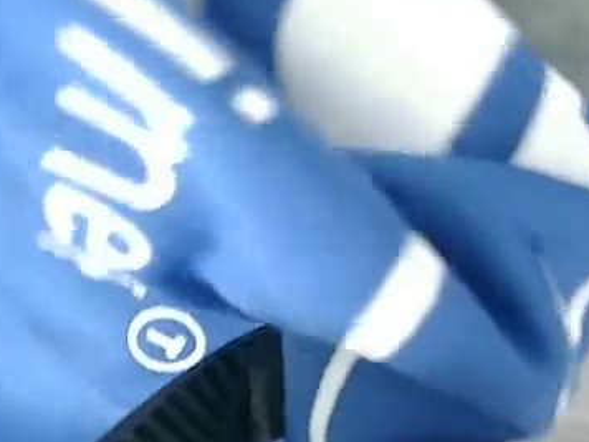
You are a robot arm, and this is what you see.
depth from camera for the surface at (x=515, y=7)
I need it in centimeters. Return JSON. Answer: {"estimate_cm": 9.6}
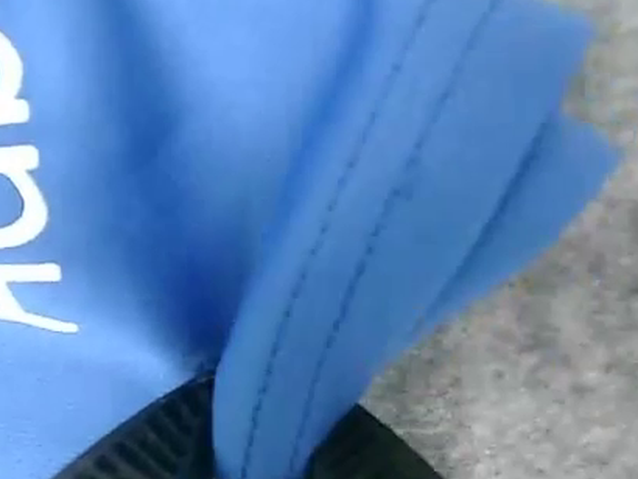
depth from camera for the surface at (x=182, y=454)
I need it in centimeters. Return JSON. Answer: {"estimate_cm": 10.2}
